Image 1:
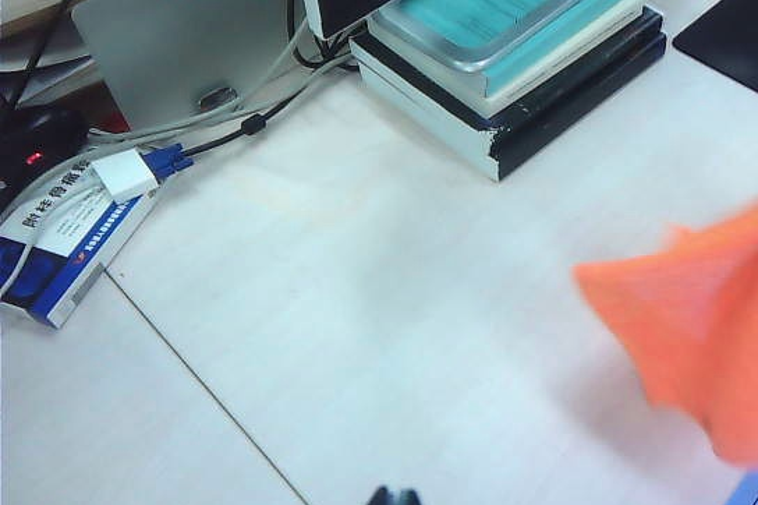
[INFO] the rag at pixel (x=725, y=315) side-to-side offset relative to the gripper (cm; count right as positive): 16.7
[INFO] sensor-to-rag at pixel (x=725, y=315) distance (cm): 38.0
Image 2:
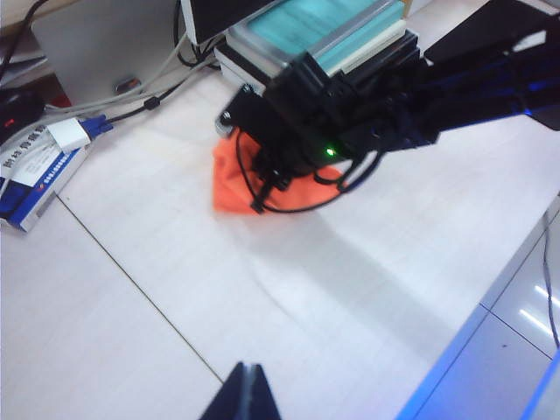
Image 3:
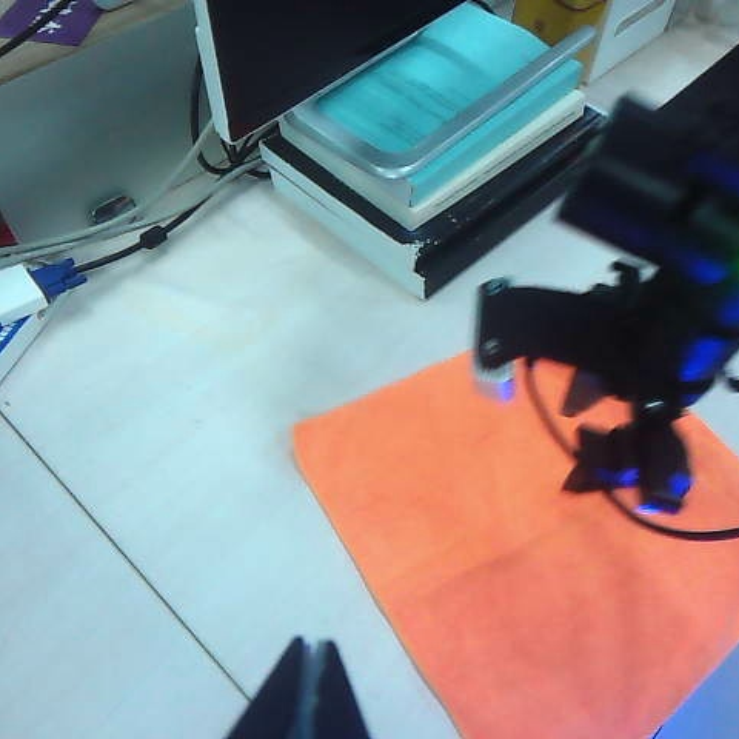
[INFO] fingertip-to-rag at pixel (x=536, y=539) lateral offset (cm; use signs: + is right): 11.8
